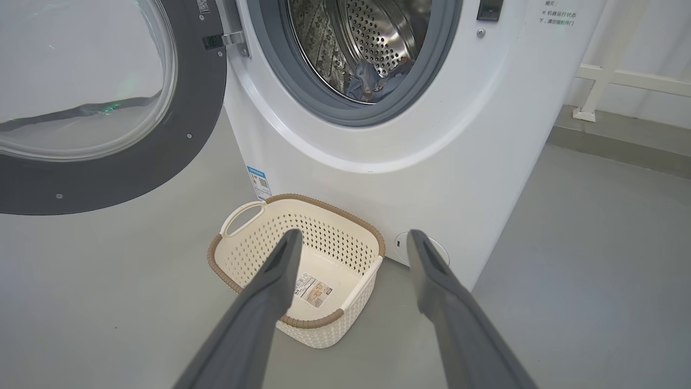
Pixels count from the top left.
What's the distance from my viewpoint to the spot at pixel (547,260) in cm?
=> That's 53.4 centimetres.
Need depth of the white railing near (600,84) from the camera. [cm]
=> About 74.3 centimetres from the camera.
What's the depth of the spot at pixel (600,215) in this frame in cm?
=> That's 62.9 centimetres.
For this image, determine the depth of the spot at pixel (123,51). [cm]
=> Looks like 33.0 centimetres.
